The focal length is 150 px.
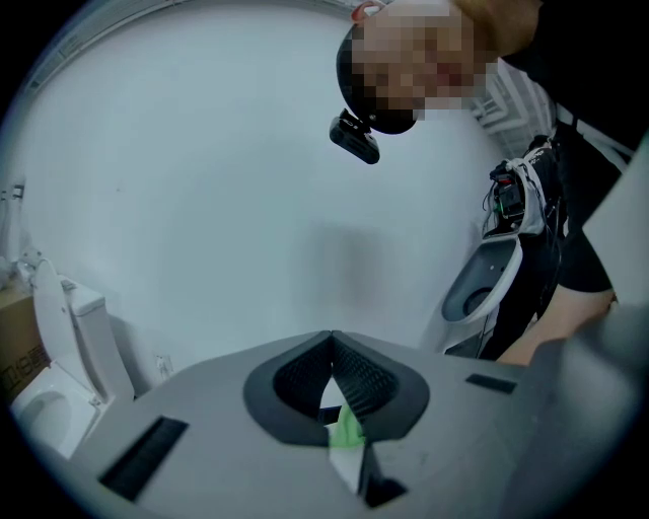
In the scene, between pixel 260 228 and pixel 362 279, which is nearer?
pixel 260 228

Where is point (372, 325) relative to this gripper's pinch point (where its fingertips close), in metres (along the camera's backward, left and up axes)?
(-0.475, -0.180, -0.230)

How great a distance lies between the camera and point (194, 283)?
1.232 ft

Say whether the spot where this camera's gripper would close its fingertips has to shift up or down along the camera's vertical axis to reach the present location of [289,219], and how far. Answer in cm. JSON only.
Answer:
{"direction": "up", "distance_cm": 16.7}

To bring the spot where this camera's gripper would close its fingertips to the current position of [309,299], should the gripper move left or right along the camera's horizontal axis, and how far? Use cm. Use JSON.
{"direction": "left", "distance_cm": 6.4}

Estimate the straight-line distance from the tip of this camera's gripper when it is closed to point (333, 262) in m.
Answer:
0.39

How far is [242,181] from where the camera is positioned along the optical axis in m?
0.39

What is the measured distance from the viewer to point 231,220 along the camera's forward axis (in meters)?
0.39

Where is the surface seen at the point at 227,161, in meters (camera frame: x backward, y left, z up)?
(-0.365, 0.296, 0.286)

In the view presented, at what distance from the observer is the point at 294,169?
42.9cm

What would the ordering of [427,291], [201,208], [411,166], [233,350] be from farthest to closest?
[427,291], [411,166], [233,350], [201,208]

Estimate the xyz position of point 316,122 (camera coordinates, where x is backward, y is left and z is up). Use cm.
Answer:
(-42.7, 3.5, 47.0)

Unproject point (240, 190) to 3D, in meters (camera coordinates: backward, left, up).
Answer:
(-0.390, 0.250, 0.197)

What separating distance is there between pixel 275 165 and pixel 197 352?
0.68m

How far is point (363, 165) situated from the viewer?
1.625 ft

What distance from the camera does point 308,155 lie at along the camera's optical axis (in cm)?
43.6

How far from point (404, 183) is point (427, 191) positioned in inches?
6.20

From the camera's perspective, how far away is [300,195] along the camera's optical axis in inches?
17.49

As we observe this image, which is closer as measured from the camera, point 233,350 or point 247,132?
point 247,132

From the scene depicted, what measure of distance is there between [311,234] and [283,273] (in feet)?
0.48

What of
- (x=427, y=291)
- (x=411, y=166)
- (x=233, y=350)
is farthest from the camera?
(x=427, y=291)

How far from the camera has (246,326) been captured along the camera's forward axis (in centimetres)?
43.9

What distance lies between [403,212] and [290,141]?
1.610 feet

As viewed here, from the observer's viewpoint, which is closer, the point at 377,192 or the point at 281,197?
the point at 281,197

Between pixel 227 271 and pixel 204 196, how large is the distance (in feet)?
0.77

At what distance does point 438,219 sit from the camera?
25.57 inches

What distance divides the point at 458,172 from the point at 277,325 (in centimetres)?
125.0
